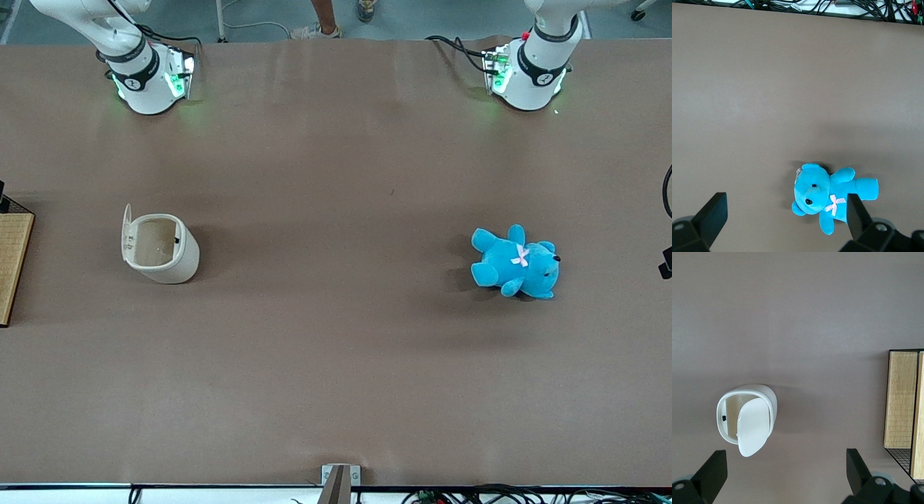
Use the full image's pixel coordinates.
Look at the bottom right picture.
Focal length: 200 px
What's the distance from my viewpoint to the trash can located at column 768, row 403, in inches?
~19 inches.
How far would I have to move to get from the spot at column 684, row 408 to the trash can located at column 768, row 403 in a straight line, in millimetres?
~314 millimetres.
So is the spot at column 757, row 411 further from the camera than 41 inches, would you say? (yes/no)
No.
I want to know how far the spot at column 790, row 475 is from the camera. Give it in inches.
~25 inches.
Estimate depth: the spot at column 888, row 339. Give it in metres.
~0.58 metres.
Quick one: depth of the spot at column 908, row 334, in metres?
~0.58 metres.
